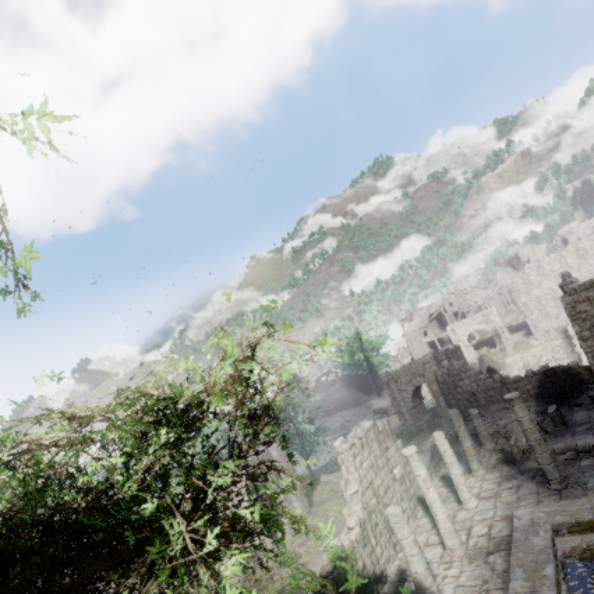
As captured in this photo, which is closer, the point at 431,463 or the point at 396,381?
the point at 431,463

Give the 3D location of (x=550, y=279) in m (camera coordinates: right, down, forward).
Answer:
(35.10, -2.04, 62.98)

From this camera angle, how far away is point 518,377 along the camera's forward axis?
95.7 ft

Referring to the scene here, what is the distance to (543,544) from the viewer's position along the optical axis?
1366 centimetres

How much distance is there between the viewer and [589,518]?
46.0ft

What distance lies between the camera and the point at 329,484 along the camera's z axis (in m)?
37.6

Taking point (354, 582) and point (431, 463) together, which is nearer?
point (354, 582)

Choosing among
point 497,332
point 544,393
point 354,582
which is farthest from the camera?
point 497,332

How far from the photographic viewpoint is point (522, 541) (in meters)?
14.3

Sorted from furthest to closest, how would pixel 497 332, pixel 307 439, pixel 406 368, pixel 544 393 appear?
pixel 497 332, pixel 406 368, pixel 307 439, pixel 544 393

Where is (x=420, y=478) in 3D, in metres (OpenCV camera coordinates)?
(4.53, 6.74, 16.04)

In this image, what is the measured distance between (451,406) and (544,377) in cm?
604

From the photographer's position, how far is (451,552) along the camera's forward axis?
1557 cm

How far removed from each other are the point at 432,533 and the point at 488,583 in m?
4.30

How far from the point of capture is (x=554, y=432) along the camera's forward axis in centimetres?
2312

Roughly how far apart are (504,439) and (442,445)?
6880mm

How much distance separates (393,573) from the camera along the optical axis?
16.0 m

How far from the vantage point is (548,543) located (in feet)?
44.6

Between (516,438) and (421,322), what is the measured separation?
5773cm

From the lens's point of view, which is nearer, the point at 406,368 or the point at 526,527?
the point at 526,527

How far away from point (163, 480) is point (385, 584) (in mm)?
14901

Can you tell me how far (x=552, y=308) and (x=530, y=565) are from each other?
58.1 meters

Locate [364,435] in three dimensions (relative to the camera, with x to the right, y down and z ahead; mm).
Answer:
(2964, 6147, 19173)
